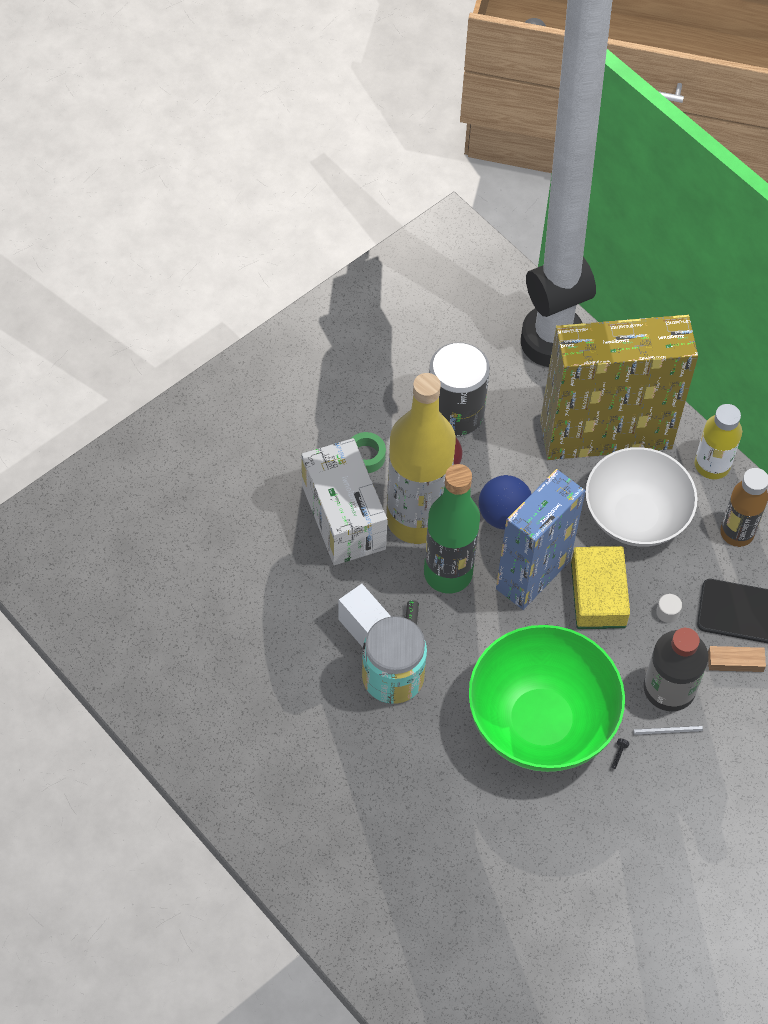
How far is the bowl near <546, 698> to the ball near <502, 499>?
About 0.25 m.
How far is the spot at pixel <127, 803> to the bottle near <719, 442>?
About 1.20 m.
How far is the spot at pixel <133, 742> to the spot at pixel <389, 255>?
About 0.76 m.
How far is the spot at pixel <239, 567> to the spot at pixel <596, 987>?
About 0.66 m.
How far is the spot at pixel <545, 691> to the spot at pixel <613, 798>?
About 0.15 m.
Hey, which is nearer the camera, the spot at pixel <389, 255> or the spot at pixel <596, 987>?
The spot at pixel <596, 987>.
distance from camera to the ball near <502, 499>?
About 2.50 m.
